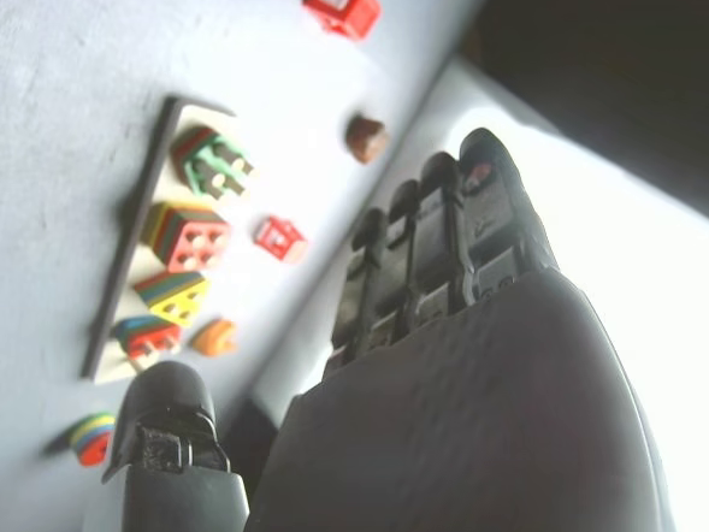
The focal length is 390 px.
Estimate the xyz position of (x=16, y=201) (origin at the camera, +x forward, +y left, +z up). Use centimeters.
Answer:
(19.1, 15.8, 3.0)

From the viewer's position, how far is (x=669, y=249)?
1.265ft

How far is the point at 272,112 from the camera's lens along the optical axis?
0.868ft

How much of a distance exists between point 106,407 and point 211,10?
0.898ft

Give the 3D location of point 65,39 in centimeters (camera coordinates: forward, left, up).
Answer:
(18.1, 12.7, 10.0)

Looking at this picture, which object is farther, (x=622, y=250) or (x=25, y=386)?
(x=622, y=250)

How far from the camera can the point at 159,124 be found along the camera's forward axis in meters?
0.214

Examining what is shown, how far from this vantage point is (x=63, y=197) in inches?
7.90

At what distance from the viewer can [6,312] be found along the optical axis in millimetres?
209

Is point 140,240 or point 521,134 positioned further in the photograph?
point 521,134

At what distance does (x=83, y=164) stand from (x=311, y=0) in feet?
0.517

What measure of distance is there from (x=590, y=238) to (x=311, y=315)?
1.118 feet

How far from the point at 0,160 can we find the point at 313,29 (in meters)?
0.185

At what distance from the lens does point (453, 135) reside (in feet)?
1.564

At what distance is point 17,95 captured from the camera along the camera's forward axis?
17.7 cm

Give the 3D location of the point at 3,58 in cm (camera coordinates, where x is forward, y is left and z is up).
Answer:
(16.9, 14.5, 8.6)

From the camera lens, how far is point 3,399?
0.757 ft

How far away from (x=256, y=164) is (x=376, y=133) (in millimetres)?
117

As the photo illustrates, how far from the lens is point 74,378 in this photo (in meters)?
0.260

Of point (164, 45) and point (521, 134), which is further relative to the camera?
point (521, 134)
